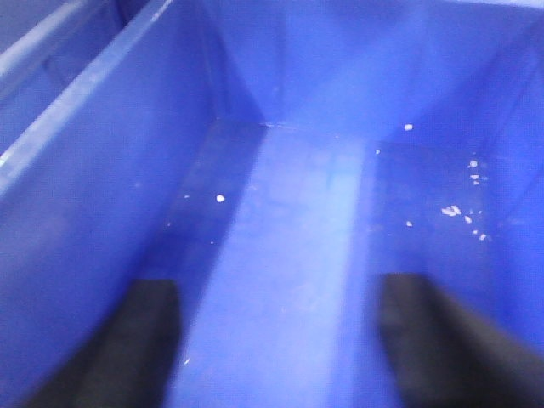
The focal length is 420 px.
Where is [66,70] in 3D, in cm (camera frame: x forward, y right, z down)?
(37.4, -17.9, -10.4)

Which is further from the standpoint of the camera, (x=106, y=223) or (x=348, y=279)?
(x=348, y=279)

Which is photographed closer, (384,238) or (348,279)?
(348,279)

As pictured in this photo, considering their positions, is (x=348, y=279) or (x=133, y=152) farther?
(x=348, y=279)

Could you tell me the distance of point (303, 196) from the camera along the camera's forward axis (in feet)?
1.419

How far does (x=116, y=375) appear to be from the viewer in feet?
0.251

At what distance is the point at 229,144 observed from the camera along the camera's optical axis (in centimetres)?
48.7

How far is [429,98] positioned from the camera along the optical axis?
1.430 ft

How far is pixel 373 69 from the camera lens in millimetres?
429

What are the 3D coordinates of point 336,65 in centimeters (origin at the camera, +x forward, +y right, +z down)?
(43.6, 6.7, -12.7)

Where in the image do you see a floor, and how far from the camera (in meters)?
(297, 220), 0.413 meters

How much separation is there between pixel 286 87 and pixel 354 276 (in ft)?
0.721

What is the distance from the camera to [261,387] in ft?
1.024

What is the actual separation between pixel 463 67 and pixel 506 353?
39.0 centimetres

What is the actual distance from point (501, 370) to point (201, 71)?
0.430 metres

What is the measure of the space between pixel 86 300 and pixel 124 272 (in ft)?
0.161

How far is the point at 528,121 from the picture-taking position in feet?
1.164

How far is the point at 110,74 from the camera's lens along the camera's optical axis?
0.993 feet
